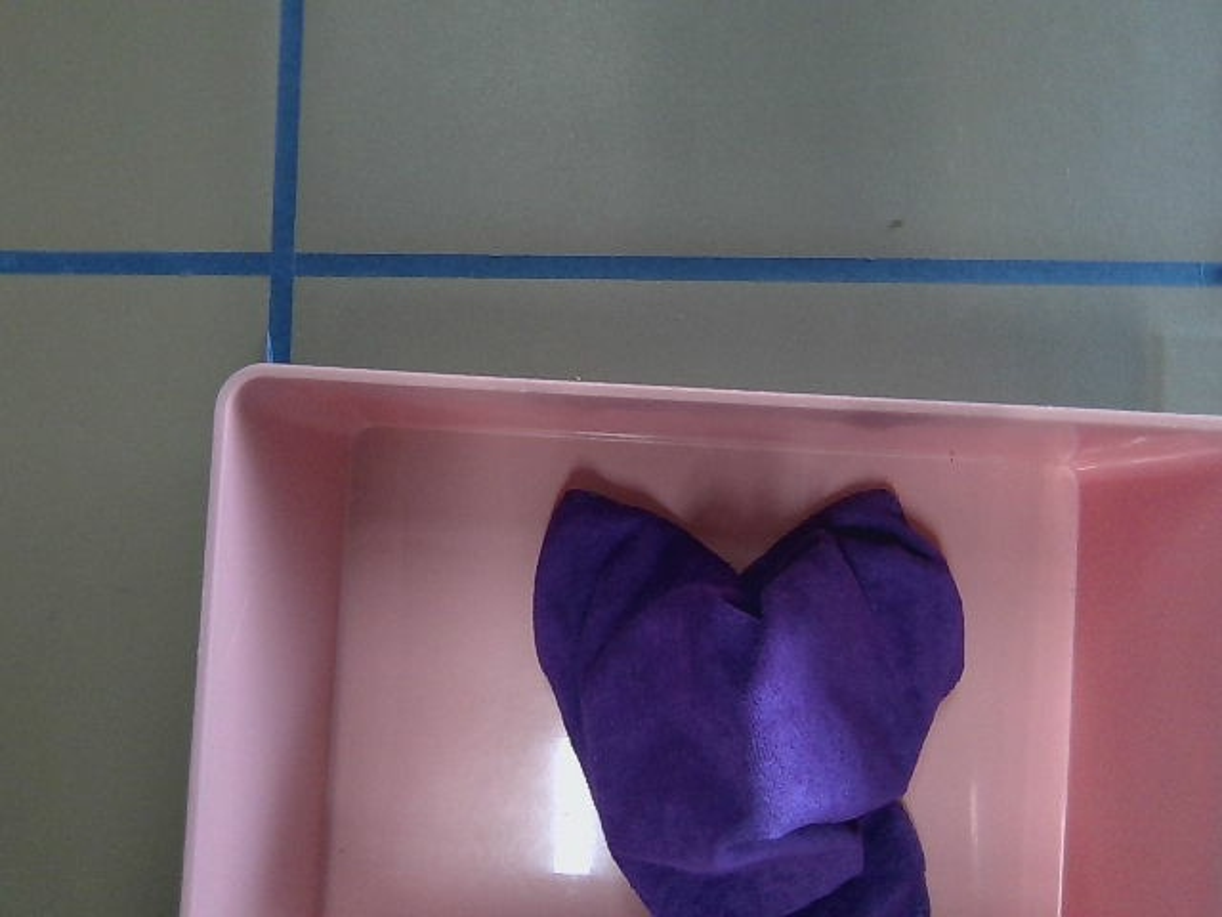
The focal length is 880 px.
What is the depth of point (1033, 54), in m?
0.377
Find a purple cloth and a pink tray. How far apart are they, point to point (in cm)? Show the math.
Purple cloth: pixel (749, 711), depth: about 28.2 cm
Pink tray: pixel (384, 768), depth: about 36.7 cm
Offset across the image: about 14.7 cm
Depth offset = 36.7 - 28.2 = 8.5 cm
Straight-line distance = sqrt(offset across the image^2 + depth offset^2) = sqrt(14.7^2 + 8.5^2) = 17.0 cm
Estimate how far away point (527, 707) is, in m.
0.368
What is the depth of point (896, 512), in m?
0.360
